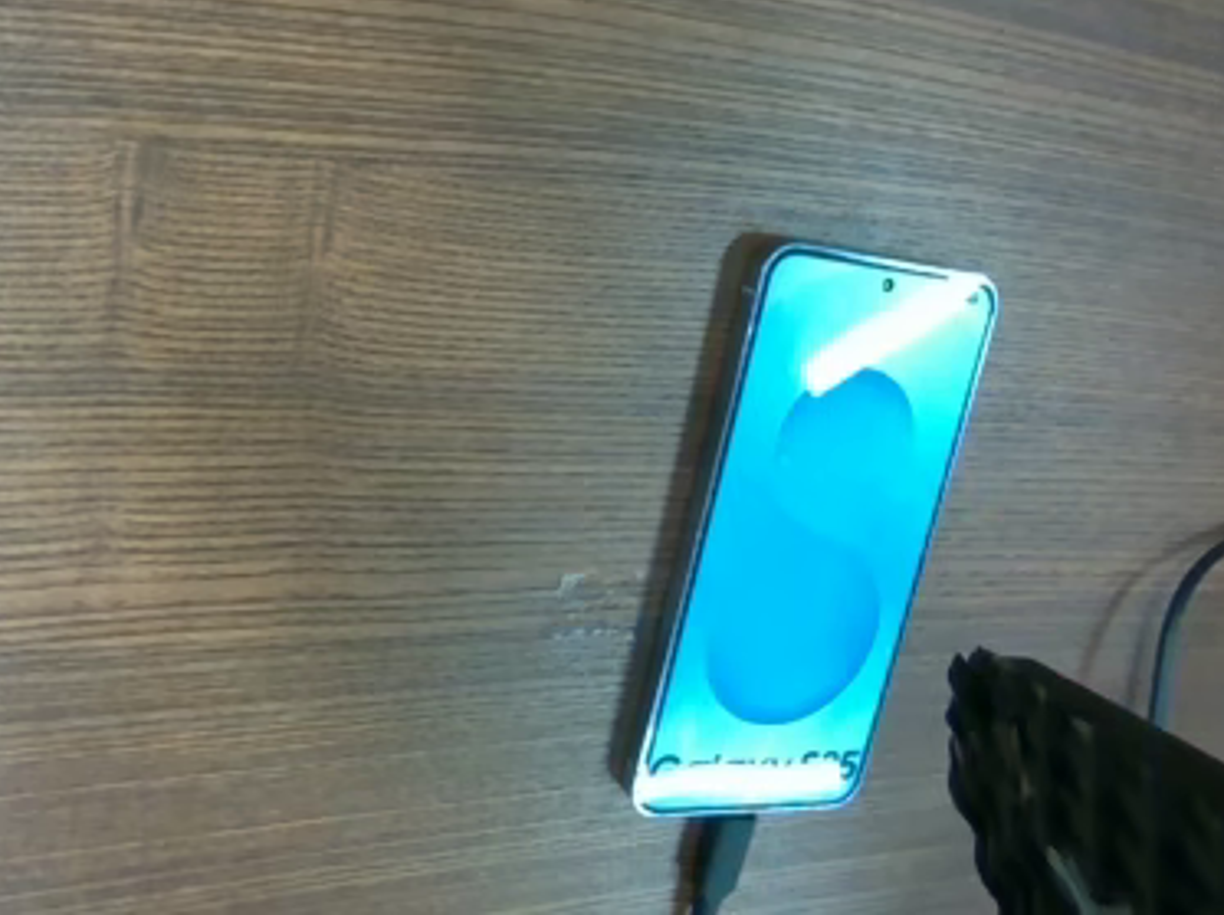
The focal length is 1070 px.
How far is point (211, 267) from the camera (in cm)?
20.4
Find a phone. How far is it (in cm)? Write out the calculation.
Position in the image: (861, 342)
Edge pixels: (747, 811), (879, 259)
Apparent size = √((879 − 747)² + (811 − 259)²) = 568 px
Real size ≈ 14.5 cm
Distance from the camera = focal length × real size / apparent size = 1070 × 14.5 / 568 = 27.3 cm
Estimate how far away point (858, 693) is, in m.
0.276
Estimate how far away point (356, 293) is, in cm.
21.5
